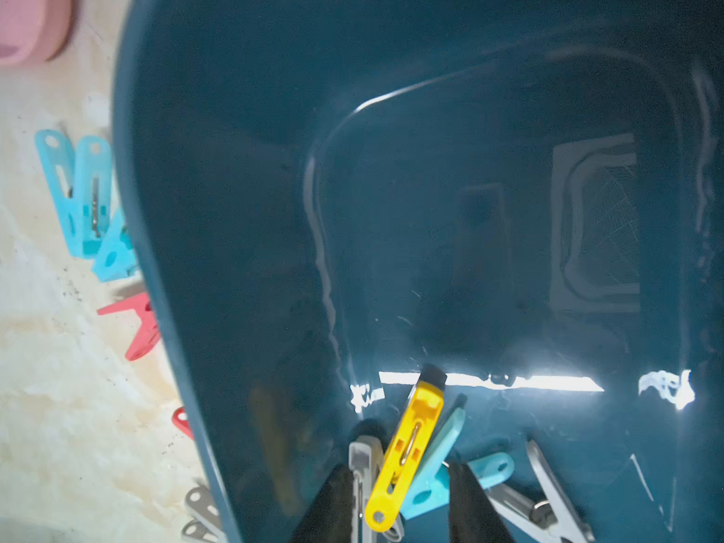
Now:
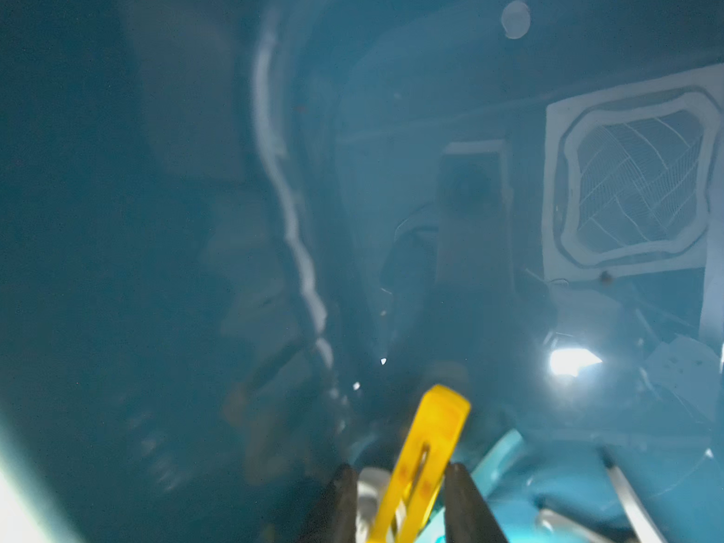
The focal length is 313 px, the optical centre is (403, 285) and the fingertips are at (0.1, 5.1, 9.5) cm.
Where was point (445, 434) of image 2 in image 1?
[430, 416]
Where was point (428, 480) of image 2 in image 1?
[417, 448]
